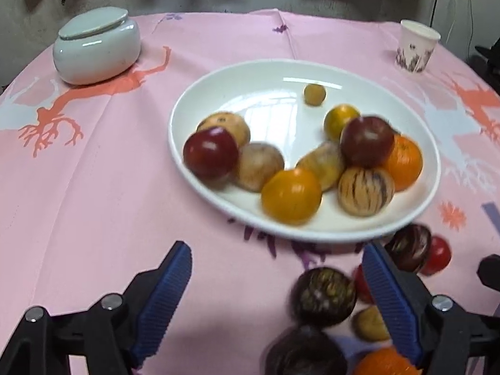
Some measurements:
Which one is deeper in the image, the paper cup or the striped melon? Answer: the paper cup
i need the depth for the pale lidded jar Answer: roughly 30.0 centimetres
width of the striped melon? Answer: roughly 4.2 centimetres
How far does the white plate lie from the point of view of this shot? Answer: roughly 33.9 centimetres
